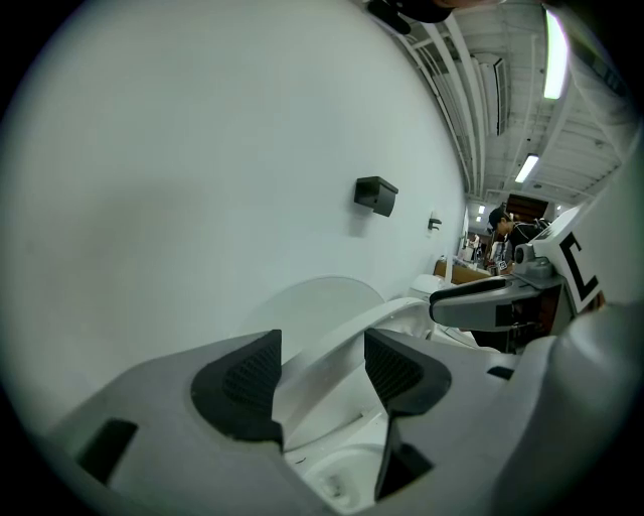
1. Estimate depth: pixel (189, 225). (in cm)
28.3 centimetres
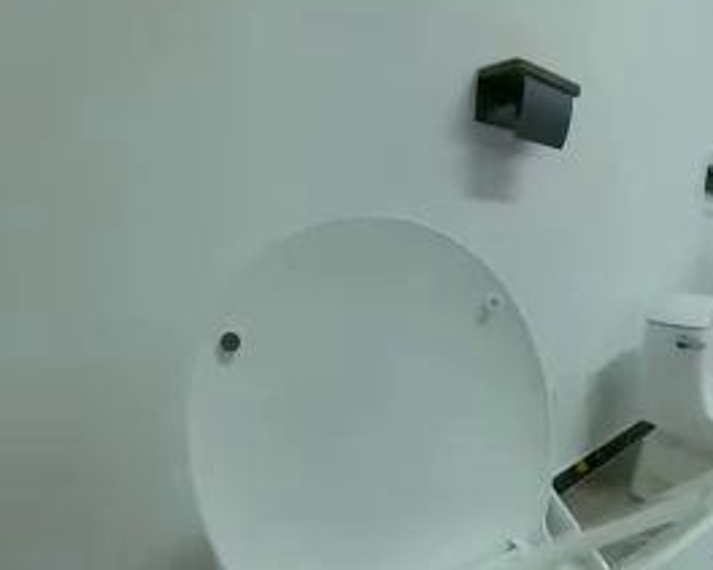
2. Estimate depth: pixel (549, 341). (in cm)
91.7 centimetres
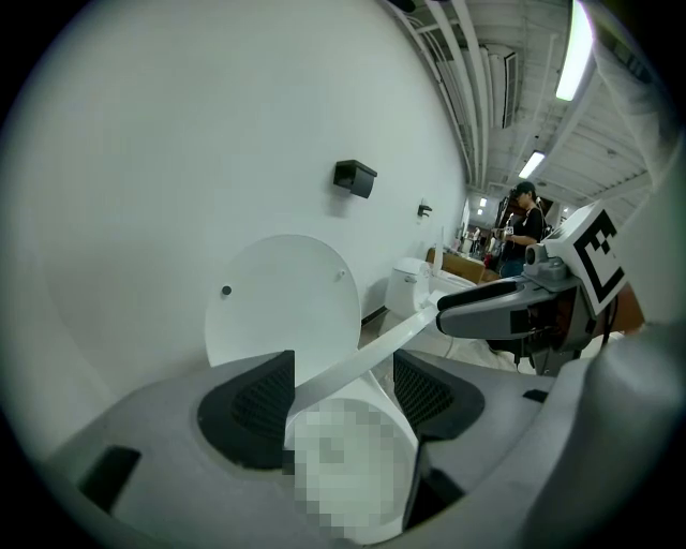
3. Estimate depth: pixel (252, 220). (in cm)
46.5 centimetres
